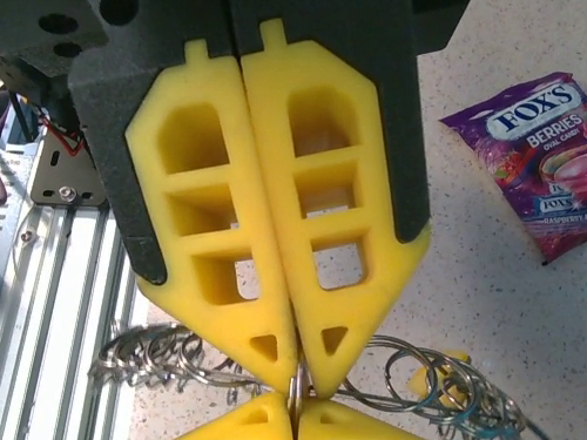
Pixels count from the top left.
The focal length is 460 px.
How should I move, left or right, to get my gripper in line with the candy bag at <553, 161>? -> right
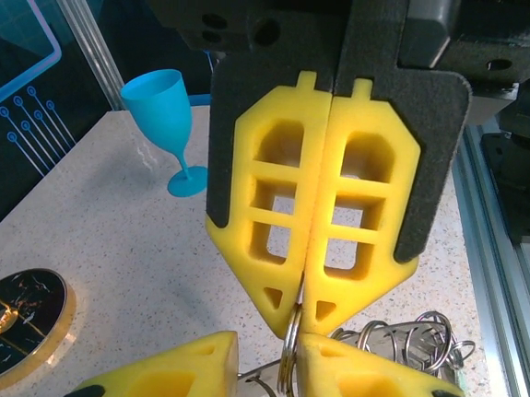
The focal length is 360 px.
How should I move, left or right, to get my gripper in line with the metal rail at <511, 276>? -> right
